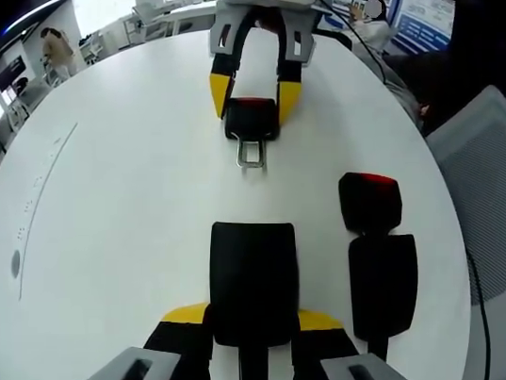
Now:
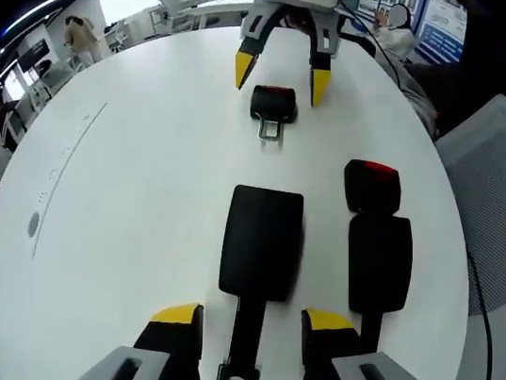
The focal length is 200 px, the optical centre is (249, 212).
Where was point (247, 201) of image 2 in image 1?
[229, 242]
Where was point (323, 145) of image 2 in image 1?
[312, 156]
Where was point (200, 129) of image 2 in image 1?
[173, 149]
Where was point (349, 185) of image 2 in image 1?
[345, 202]
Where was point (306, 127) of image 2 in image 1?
[291, 137]
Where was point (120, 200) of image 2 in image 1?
[94, 237]
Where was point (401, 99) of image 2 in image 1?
[387, 95]
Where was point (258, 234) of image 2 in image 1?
[249, 276]
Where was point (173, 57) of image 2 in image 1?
[144, 68]
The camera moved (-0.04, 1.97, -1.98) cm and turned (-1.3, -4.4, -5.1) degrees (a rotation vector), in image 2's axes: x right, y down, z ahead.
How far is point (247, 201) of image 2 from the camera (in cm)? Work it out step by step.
In image 1: (229, 242)
Lens distortion: small
With the camera's turn undone = (229, 242) rotated by (1.3, 4.4, 5.1) degrees = (242, 236)
Disparity in y = 236 - 201 = 35 px
Pixels from centre = 236 - 212 = 24 px
Depth = (focal length * move down - pixels from centre * move ahead) / disparity = (200 * 1.97 - 24 * (-1.98)) / 35 = (394 - (-47.52)) / 35 = 441.52 / 35 = 12.6 cm
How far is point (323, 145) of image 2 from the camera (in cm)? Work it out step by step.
In image 1: (312, 156)
Lens distortion: too large to triangulate
Depth ≈ 19.4 cm
